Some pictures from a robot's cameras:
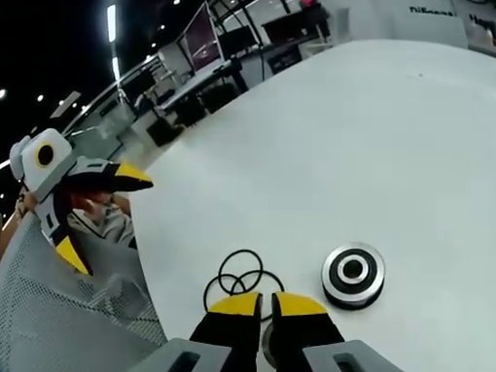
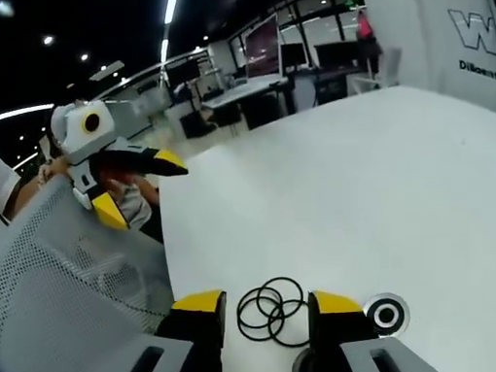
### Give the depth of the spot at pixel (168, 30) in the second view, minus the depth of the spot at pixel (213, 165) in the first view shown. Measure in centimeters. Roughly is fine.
282cm

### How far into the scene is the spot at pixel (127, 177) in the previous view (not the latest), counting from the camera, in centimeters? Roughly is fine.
19cm

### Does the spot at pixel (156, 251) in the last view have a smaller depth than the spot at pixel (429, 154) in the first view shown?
No

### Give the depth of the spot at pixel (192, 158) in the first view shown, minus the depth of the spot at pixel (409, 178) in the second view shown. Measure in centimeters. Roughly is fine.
16cm

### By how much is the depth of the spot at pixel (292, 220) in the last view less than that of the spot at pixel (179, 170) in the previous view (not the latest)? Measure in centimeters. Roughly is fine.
14cm

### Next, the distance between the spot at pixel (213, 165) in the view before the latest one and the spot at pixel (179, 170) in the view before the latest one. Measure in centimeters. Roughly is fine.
10cm

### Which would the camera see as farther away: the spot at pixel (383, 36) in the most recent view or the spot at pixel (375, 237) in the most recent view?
The spot at pixel (383, 36) in the most recent view

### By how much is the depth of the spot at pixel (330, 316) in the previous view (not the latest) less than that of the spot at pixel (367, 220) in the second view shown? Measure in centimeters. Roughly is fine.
10cm

